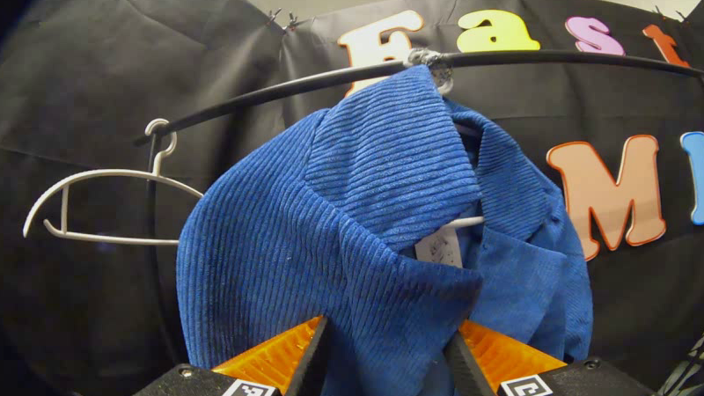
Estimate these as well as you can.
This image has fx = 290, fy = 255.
closest between the spot at pixel (310, 271) and the spot at pixel (577, 192) = The spot at pixel (310, 271)
depth of the spot at pixel (489, 127) = 8.1 inches
real distance the spot at pixel (310, 271) to the spot at pixel (577, 192) = 21.5 inches
distance from camera to the spot at pixel (241, 39) = 25.2 inches
the spot at pixel (604, 119) depth estimate = 16.2 inches
the spot at pixel (388, 227) distance from viewpoint = 4.4 inches
sensor-to-spot at pixel (444, 311) distance = 4.4 inches
